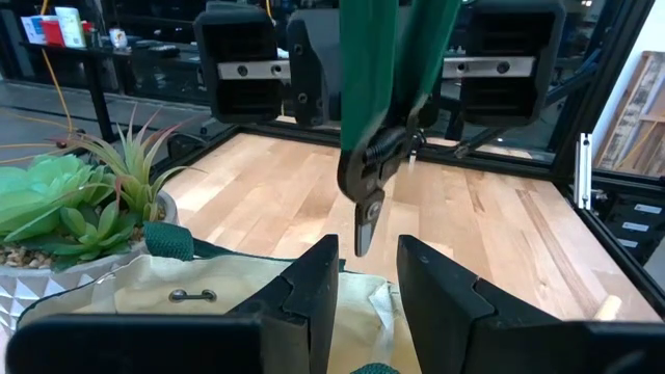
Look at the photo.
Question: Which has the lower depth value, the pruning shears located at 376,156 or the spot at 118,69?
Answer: the pruning shears located at 376,156

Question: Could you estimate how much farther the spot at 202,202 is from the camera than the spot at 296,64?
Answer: approx. 351 millimeters

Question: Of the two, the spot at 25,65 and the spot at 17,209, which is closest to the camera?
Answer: the spot at 17,209

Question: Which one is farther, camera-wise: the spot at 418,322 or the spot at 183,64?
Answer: the spot at 183,64

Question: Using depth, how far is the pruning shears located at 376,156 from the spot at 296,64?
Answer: approx. 84 millimeters

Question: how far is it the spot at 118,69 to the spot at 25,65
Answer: approx. 997 millimeters

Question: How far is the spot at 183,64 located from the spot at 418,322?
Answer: approx. 2281 millimeters

